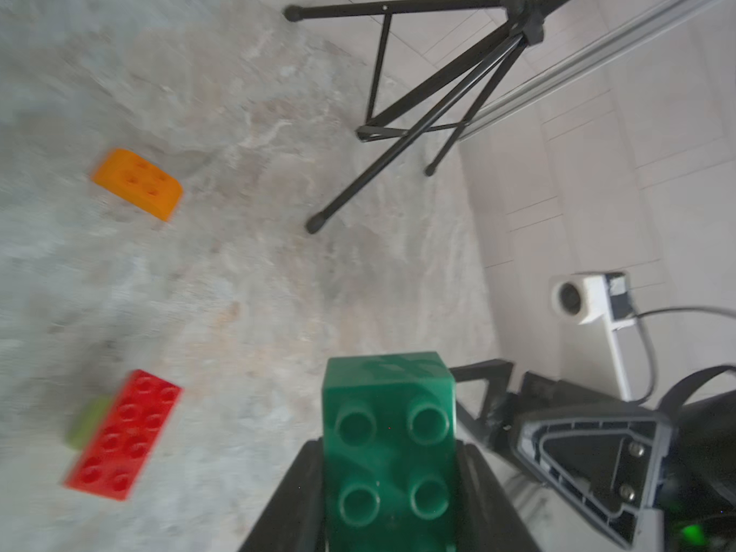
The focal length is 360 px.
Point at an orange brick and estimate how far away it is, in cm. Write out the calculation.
Pixel: (127, 174)
Opposite edges: (128, 200), (150, 162)
Span in pixels = √((150 - 128)² + (200 - 162)²) = 44 px
Real span ≈ 3.4 cm
Depth = focal length × real span / span in pixels = 360 × 3.4 / 44 = 27.8 cm
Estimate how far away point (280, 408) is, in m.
0.360
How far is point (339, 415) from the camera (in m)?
0.073
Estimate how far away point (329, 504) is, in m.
0.074
